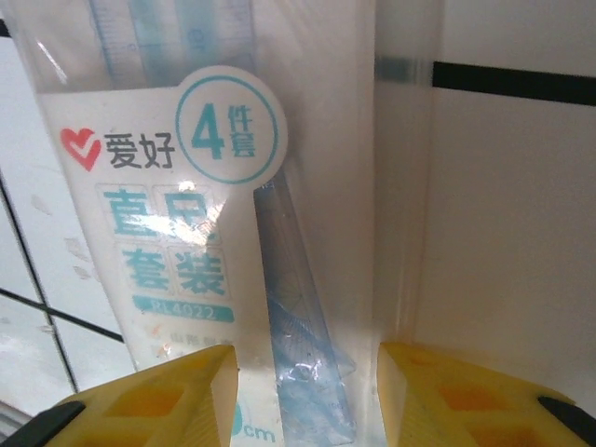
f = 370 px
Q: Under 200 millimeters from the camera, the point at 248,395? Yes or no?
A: Yes
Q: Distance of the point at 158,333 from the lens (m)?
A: About 0.106 meters from the camera.
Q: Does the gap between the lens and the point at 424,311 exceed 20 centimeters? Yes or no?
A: No
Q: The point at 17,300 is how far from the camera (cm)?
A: Close to 15.0 centimeters.
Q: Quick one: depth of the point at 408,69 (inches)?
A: The depth is 2.4 inches.
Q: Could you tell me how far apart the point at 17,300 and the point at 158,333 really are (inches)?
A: approx 3.4 inches
